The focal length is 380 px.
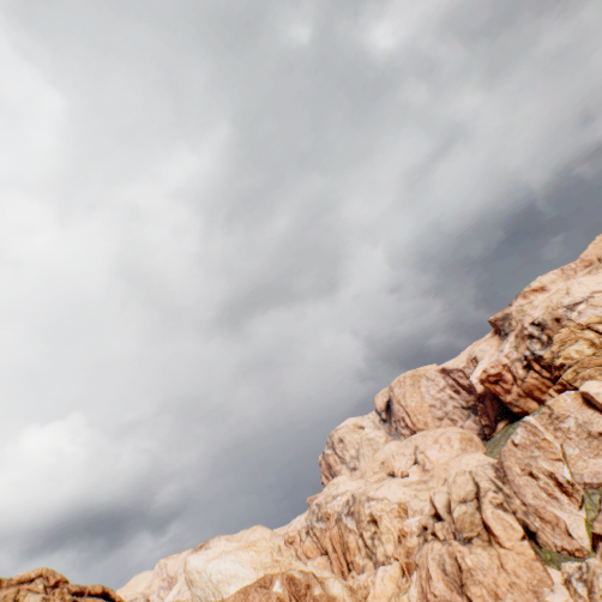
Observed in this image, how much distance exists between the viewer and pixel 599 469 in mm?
27862

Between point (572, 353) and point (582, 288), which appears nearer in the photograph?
point (572, 353)

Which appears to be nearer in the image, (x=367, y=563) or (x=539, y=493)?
(x=539, y=493)

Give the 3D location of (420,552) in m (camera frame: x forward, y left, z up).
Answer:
(34.16, -10.14, -21.61)

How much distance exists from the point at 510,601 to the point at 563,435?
12.2m

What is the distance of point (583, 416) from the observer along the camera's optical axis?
3000cm

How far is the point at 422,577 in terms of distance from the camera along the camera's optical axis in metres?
31.2

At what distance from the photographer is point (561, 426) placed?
31130 millimetres

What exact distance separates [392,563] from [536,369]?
148 ft

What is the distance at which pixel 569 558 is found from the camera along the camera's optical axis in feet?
86.0

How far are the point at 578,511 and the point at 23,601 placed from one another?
155 feet

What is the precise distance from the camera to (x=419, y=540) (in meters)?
35.1

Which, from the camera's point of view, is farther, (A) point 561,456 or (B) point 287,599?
(B) point 287,599

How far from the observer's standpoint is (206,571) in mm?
59800

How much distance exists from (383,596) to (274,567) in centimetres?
1614

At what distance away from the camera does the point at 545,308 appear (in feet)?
260

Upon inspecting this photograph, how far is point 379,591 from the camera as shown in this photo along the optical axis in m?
56.9

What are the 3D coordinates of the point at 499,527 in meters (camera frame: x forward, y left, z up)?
(28.38, -13.99, -16.03)

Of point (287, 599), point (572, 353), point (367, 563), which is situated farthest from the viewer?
point (367, 563)

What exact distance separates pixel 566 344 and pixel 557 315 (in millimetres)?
48492

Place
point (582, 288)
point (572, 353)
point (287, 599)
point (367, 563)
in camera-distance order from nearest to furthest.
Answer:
point (572, 353)
point (287, 599)
point (367, 563)
point (582, 288)

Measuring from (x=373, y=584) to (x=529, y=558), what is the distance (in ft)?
136

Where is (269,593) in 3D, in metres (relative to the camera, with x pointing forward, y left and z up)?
(48.01, 4.10, -35.84)
